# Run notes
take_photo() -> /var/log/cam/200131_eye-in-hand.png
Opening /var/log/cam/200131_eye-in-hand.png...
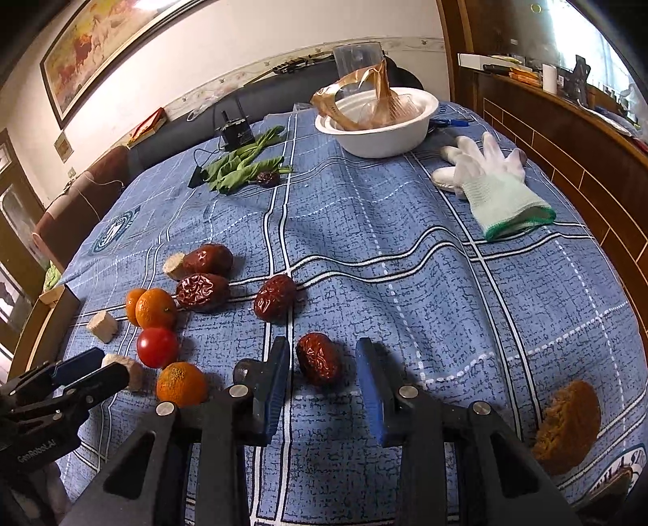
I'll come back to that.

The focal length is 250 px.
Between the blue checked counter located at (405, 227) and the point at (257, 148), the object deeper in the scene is the point at (257, 148).
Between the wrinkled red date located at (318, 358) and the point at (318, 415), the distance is 30 mm.
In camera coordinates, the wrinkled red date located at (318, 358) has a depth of 116 mm.
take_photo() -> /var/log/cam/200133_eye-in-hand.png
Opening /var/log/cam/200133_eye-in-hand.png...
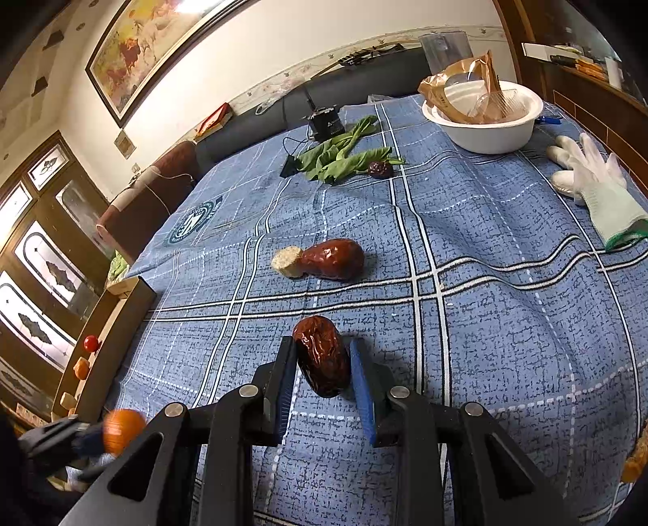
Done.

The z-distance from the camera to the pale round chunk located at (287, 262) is 193 mm.
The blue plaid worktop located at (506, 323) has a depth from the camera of 103 mm.
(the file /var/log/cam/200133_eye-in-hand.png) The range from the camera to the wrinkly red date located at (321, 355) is 115 mm.
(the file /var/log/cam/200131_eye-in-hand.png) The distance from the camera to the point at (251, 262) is 194 mm.
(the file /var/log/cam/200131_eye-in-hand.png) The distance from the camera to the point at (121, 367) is 118 mm.
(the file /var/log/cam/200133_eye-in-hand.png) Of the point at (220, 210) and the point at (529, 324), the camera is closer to the point at (529, 324).
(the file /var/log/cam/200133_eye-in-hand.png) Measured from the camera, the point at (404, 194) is 213 mm away.
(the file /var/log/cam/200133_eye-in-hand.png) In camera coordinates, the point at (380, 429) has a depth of 66 mm.
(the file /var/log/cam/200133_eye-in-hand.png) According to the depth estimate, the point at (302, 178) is 329 mm from the camera.
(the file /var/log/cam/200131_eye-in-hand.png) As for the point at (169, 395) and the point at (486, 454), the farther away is the point at (169, 395).
